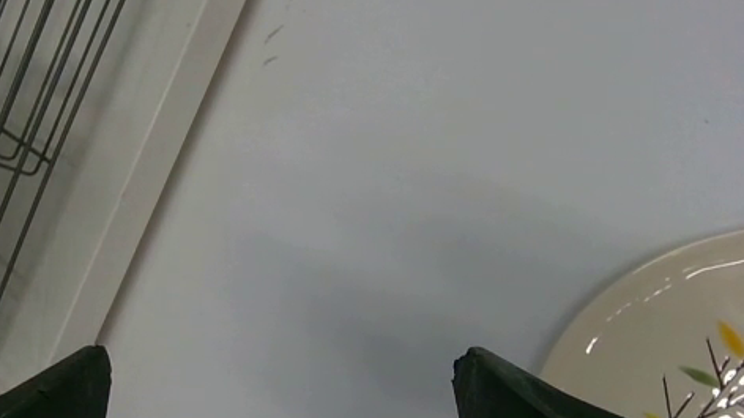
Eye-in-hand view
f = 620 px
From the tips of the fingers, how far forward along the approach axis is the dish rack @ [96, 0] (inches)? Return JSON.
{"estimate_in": 14.3}
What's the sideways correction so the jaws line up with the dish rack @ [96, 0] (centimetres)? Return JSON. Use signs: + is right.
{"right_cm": -13.6}
